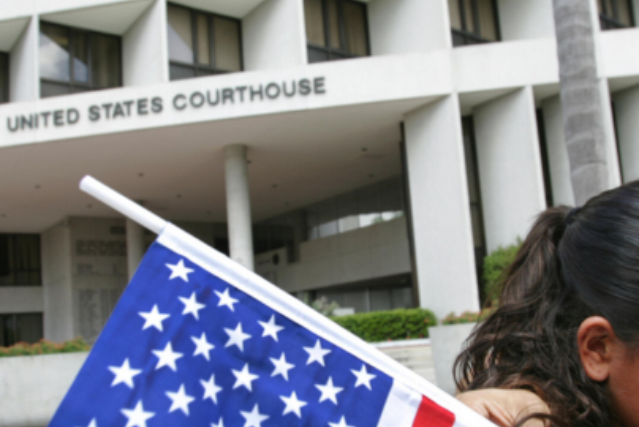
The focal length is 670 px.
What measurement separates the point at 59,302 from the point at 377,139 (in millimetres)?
15508

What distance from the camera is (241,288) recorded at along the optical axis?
4.56 ft

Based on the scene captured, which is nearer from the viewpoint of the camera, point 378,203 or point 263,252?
point 378,203

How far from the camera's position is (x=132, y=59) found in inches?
784

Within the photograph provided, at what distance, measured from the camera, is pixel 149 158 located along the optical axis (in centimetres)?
1970

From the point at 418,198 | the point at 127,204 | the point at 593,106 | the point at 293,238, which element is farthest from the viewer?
the point at 293,238

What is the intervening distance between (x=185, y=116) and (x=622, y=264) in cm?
1646

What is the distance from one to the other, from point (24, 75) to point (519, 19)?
13837 mm

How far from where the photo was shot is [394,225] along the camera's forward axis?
23.7m

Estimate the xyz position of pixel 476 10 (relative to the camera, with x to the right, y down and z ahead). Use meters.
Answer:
(4.45, -5.69, 19.33)

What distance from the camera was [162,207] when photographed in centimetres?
2574

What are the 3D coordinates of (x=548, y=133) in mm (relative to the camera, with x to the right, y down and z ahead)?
(6282, -2171, 18530)

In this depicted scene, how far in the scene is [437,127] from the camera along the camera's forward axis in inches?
670

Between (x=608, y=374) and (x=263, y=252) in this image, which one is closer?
(x=608, y=374)

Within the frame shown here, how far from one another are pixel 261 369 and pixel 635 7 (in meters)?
21.6

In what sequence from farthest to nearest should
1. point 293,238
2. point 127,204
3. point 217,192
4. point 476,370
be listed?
point 293,238, point 217,192, point 476,370, point 127,204

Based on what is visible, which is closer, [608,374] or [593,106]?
[608,374]

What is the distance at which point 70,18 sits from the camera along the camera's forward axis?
19357 millimetres

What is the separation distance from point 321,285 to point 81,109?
40.4 ft

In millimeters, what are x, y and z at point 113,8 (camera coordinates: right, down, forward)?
(-5589, -5518, 18894)

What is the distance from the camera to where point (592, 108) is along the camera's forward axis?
6.67 m

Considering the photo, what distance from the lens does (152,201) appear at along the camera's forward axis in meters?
24.9

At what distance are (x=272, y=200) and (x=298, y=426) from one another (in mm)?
25423
